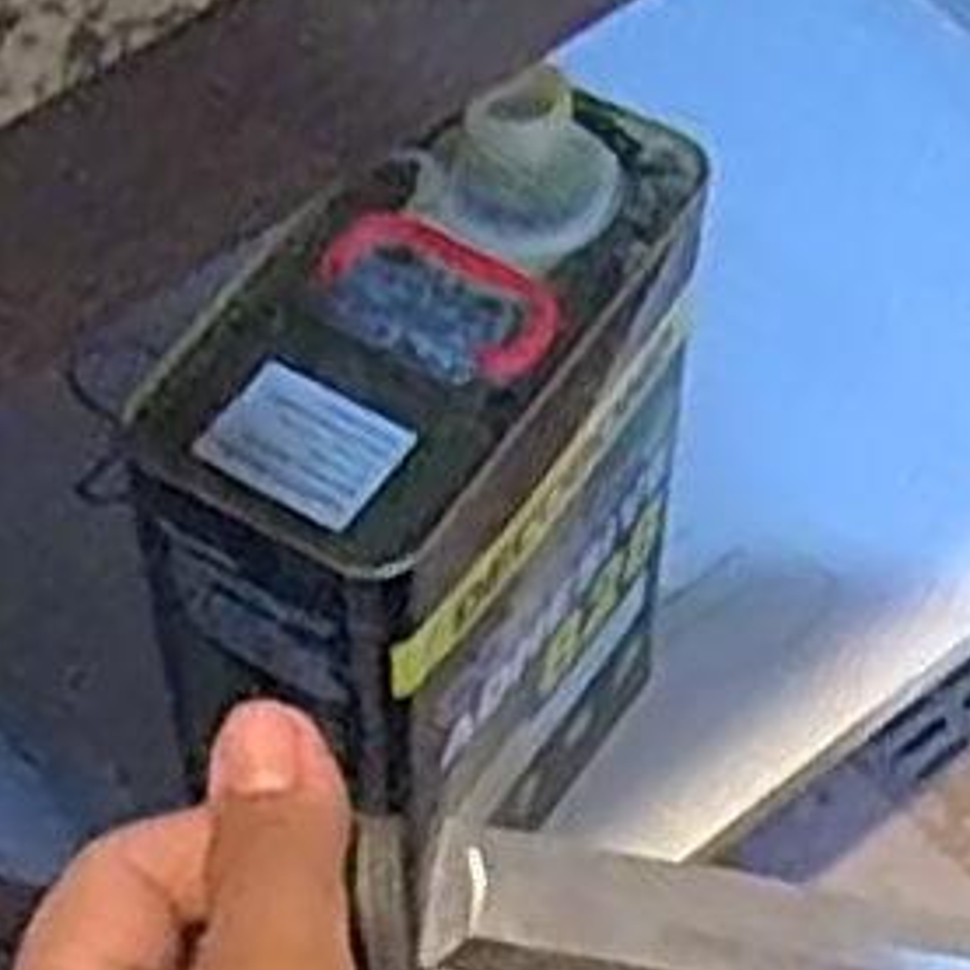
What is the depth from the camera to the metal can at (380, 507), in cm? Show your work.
Opposite edges: (538, 66), (538, 825)
Actual span across the view ≈ 22.5 cm
Span in the image = 825 - 66 = 759 px
Focal length ≈ 2360 px
Distance from the camera = focal length * actual span / span in the image = 2360 * 22.5 / 759 = 70.0 cm
